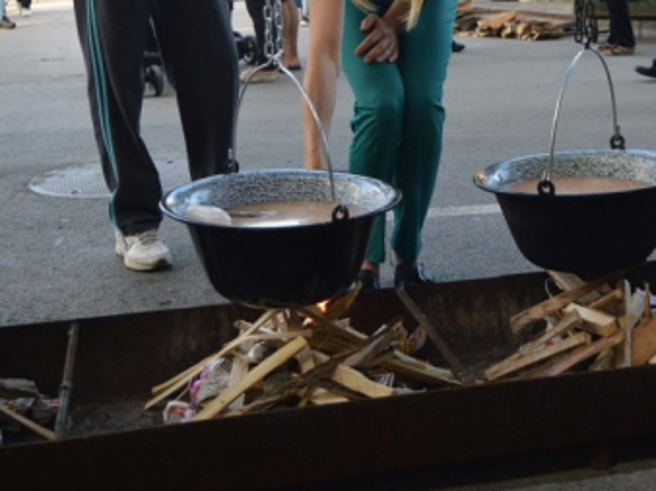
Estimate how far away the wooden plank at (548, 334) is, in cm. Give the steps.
Edge pixels: (526, 349), (576, 314)
Actual size ≈ 15.5 cm
Size in the image = sqrt((576 - 526)^2 + (349 - 314)^2) = 61 px
Focal length ≈ 1240 px
Distance = focal length * actual size / size in the image = 1240 * 15.5 / 61 = 315.1 cm
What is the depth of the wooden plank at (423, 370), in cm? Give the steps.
Edge pixels: (382, 358), (459, 385)
Actual size ≈ 19.8 cm
Size in the image = sqrt((459 - 382)^2 + (385 - 358)^2) = 82 px
Distance = focal length * actual size / size in the image = 1240 * 19.8 / 82 = 299.4 cm
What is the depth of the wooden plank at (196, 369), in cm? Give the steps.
Edge pixels: (145, 404), (278, 311)
Actual size ≈ 40.6 cm
Size in the image = sqrt((278 - 145)^2 + (404 - 311)^2) = 162 px
Distance = focal length * actual size / size in the image = 1240 * 40.6 / 162 = 310.8 cm
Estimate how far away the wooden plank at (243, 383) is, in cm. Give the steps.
Edge pixels: (197, 421), (305, 337)
Actual size ≈ 31.6 cm
Size in the image = sqrt((305 - 197)^2 + (421 - 337)^2) = 137 px
Distance = focal length * actual size / size in the image = 1240 * 31.6 / 137 = 286.0 cm
